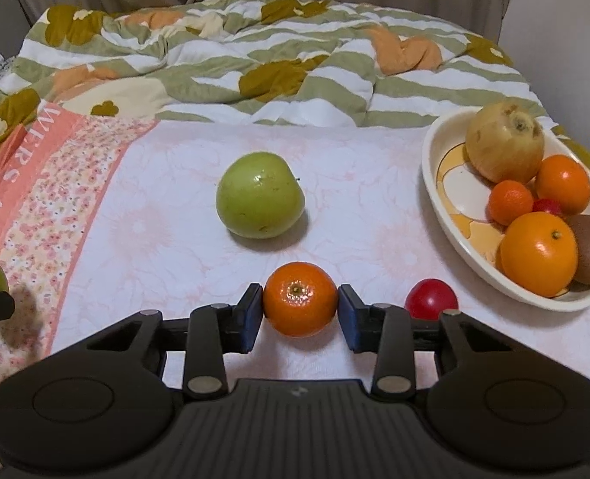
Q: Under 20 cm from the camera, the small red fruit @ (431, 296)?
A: yes
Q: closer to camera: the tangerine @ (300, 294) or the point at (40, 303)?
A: tangerine @ (300, 294)
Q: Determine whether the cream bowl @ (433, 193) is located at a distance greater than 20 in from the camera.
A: no
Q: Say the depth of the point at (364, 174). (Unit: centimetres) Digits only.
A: 24.5
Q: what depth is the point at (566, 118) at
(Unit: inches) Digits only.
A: 25.7
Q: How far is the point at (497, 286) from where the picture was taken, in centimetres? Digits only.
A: 16.8
